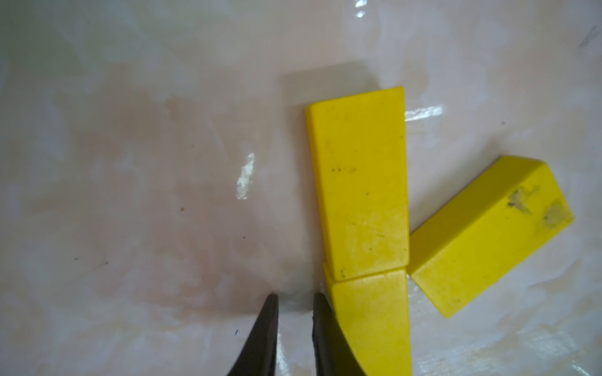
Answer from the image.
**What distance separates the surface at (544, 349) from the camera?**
approx. 12.2 cm

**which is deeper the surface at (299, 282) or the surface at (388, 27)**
the surface at (299, 282)

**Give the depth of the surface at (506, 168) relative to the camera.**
approx. 8.2 cm

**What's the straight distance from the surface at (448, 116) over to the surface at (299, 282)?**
approx. 9.0 cm

